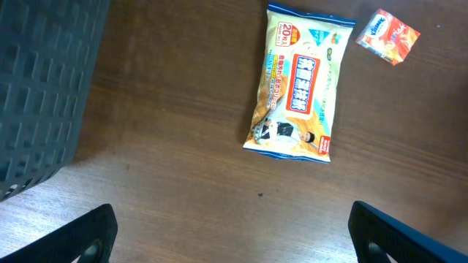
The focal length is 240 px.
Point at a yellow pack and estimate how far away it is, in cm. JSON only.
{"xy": [308, 36], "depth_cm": 35.2}
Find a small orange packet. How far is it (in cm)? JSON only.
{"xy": [387, 37], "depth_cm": 35.8}
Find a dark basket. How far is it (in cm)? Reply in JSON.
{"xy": [51, 28], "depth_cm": 24.5}
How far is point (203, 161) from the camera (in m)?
0.38
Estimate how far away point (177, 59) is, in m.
0.38
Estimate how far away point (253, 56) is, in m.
0.38
